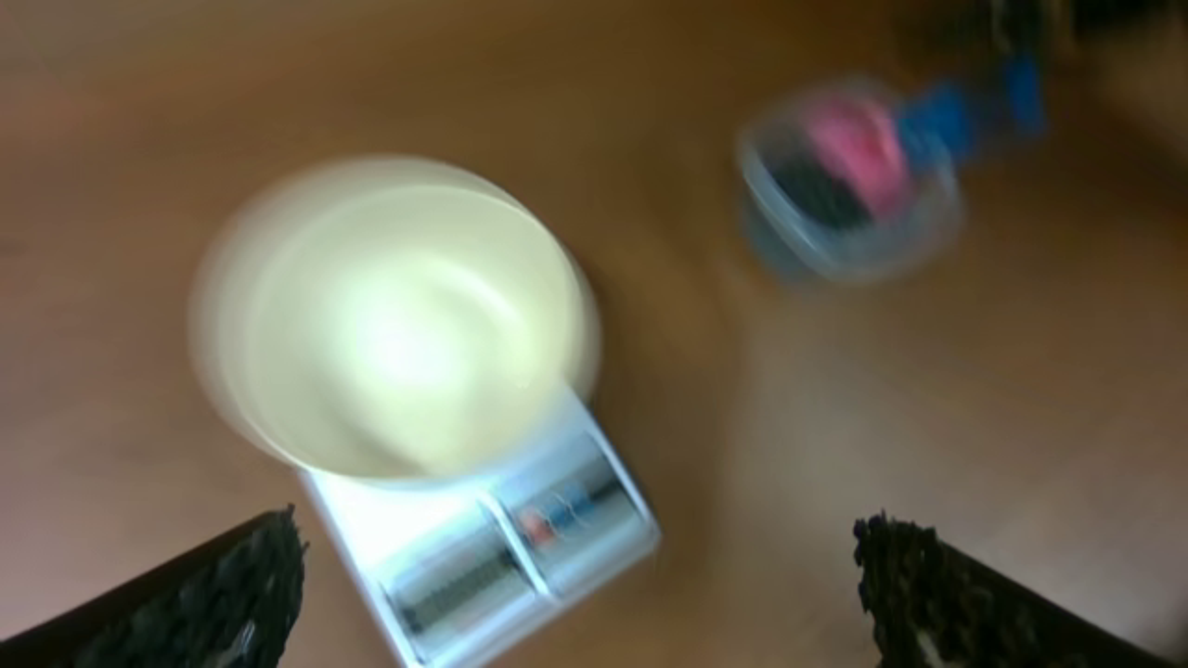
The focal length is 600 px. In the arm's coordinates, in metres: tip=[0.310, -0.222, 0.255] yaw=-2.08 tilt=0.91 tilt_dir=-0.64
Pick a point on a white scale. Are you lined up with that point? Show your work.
White scale: at (472, 557)
Spot straight below the gripper: (512, 597)
Offset right in the picture: about -0.022 m
Offset up in the picture: about 0.020 m
Picture right, in the arm's axes = (cos(yaw), sin(yaw)) = (cos(-2.08), sin(-2.08)) = (-0.487, -0.873)
Picture up, in the arm's axes = (-sin(yaw), cos(yaw)) = (0.873, -0.487)
Move = offset right * picture right + offset up * picture up = -0.022 * (-0.487, -0.873) + 0.020 * (0.873, -0.487) = (0.028, 0.009) m
Target = tip + move = (0.310, -0.222) + (0.028, 0.009) = (0.338, -0.213) m
Distance to move = sqrt(0.028^2 + 0.009^2) = 0.029 m
Lined up (within 0.02 m)? 0.029 >= 0.02, so no
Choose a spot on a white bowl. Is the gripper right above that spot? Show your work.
White bowl: at (398, 321)
Spot straight below the gripper: (512, 597)
Offset right in the picture: about -0.075 m
Offset up in the picture: about 0.143 m
Picture right, in the arm's axes = (cos(yaw), sin(yaw)) = (cos(-2.08), sin(-2.08)) = (-0.487, -0.873)
Picture up, in the arm's axes = (-sin(yaw), cos(yaw)) = (0.873, -0.487)
Move = offset right * picture right + offset up * picture up = -0.075 * (-0.487, -0.873) + 0.143 * (0.873, -0.487) = (0.161, -0.004) m
Target = tip + move = (0.310, -0.222) + (0.161, -0.004) = (0.471, -0.226) m
Distance to move = sqrt(0.161^2 + (-0.004)^2) = 0.161 m
Lined up (within 0.02 m)? 0.161 >= 0.02, so no
